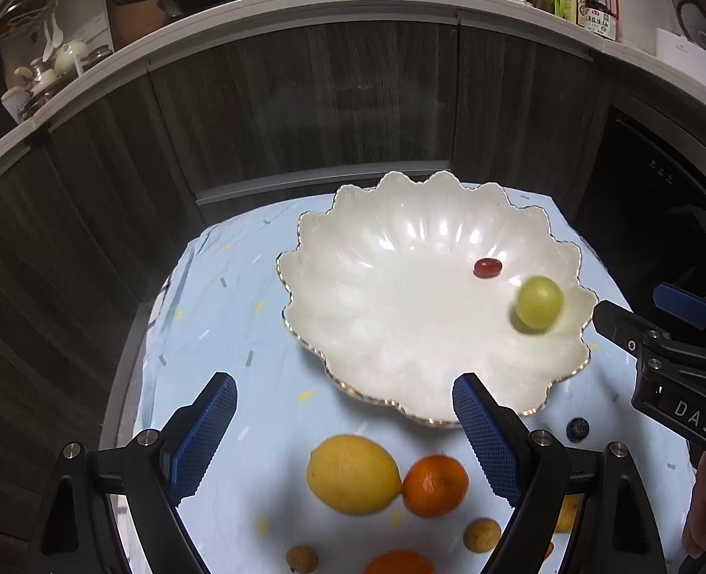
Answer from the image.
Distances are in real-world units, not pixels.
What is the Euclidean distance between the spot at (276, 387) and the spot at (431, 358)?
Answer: It's about 13.6cm.
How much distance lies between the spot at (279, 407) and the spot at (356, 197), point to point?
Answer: That's roughly 22.7cm.
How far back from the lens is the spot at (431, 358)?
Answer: Approximately 24.9cm.
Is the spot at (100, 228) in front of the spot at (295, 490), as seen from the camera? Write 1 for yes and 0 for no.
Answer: 0
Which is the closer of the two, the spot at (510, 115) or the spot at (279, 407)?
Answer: The spot at (279, 407) is closer to the camera.
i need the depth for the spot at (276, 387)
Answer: Roughly 24.2cm.
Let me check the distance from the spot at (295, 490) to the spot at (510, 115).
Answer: Roughly 72.4cm.
